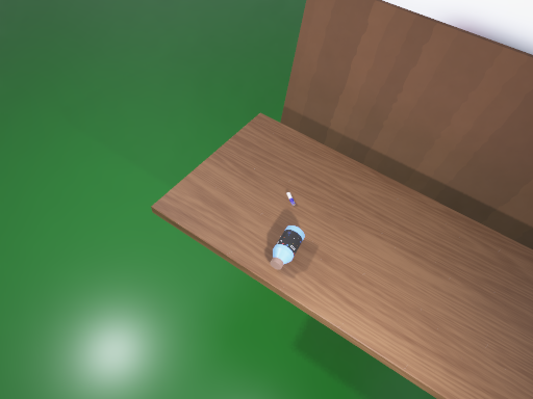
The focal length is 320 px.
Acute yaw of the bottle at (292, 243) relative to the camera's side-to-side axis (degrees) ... 61
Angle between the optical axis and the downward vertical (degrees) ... 39
